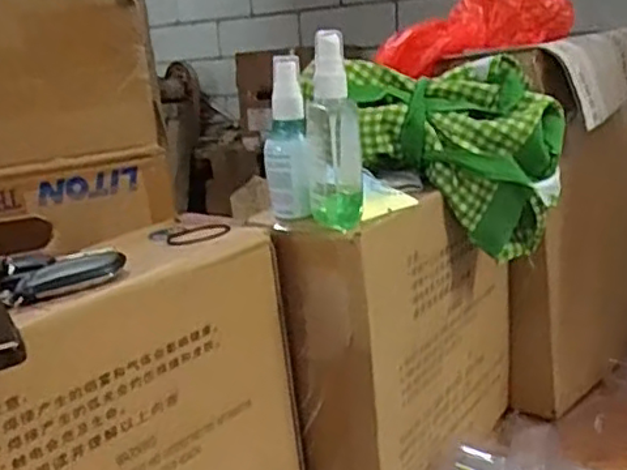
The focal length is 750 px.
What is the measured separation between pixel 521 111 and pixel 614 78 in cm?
23.9

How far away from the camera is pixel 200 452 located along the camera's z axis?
517mm

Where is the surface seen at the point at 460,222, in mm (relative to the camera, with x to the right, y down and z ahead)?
(127, -11, 647)

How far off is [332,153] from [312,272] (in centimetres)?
8.9

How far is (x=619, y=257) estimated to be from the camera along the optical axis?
0.870 meters

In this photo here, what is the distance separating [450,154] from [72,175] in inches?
13.21

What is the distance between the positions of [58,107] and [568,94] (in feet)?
1.566

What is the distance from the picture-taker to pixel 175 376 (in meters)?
0.492

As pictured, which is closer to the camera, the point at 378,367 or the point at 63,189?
the point at 378,367

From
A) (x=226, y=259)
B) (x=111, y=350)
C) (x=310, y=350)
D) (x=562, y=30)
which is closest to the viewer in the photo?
(x=111, y=350)

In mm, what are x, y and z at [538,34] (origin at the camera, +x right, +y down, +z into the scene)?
(231, -206, 770)

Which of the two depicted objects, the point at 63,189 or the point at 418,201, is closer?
the point at 418,201

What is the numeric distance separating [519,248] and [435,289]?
8.8 centimetres

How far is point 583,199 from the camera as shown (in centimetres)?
77.4

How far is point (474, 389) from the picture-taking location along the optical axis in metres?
0.724

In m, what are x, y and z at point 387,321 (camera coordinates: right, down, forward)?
(0.055, 0.065, 0.561)

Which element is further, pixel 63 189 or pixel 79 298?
pixel 63 189

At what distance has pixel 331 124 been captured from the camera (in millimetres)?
540

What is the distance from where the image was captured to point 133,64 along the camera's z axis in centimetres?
67.9

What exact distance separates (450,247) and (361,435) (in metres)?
0.179

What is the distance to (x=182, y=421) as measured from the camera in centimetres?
50.3

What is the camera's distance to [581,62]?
722 mm

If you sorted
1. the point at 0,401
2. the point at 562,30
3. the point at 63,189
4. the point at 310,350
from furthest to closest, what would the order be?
1. the point at 562,30
2. the point at 63,189
3. the point at 310,350
4. the point at 0,401
